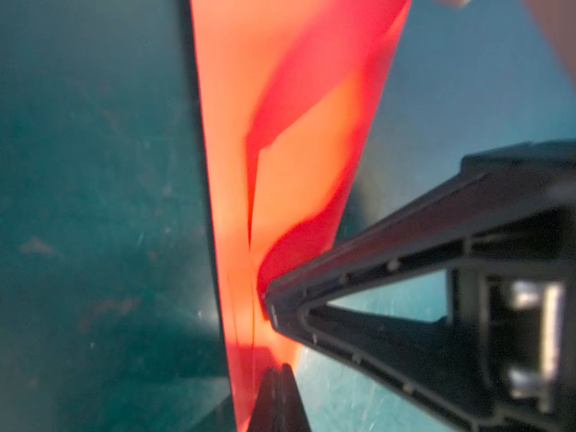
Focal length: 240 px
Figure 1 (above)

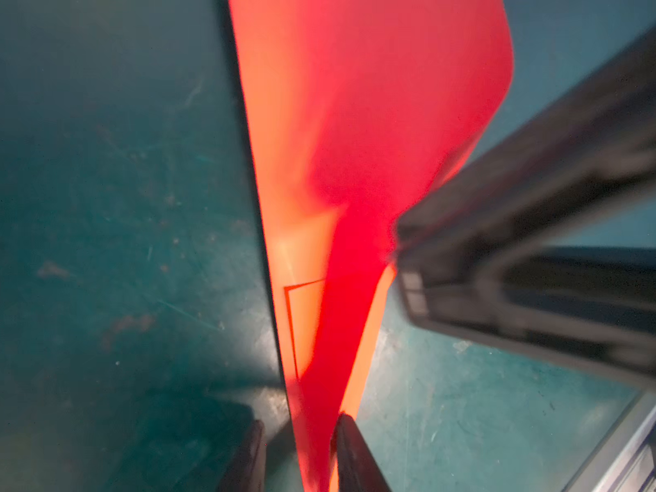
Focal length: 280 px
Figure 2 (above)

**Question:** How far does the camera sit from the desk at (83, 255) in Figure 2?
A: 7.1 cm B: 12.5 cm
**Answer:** A

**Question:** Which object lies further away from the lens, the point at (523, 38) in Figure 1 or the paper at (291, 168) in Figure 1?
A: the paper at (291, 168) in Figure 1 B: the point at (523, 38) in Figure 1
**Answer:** B

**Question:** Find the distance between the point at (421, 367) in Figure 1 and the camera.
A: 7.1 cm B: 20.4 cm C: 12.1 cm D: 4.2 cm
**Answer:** A

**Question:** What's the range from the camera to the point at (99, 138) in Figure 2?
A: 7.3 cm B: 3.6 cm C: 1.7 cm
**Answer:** A

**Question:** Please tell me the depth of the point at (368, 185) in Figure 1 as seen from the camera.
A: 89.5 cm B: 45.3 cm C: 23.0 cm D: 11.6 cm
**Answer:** D

